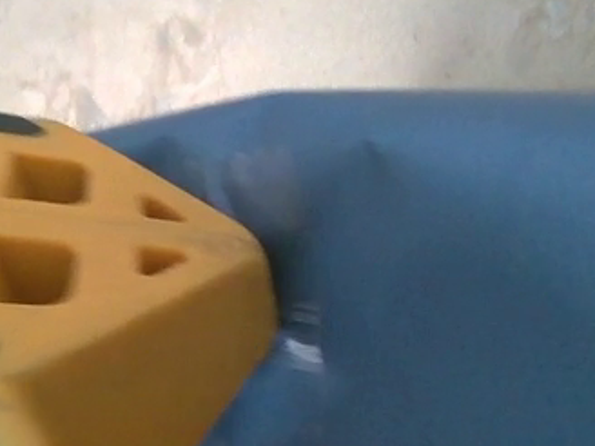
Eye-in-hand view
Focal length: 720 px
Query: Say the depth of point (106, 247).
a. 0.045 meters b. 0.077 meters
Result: b
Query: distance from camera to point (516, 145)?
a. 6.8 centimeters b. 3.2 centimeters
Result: a
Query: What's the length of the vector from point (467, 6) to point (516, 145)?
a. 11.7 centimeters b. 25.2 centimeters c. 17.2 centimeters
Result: c
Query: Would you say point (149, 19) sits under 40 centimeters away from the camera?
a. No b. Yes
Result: b
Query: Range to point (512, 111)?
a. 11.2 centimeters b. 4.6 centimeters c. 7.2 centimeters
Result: c
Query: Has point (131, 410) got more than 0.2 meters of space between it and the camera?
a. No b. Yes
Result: a
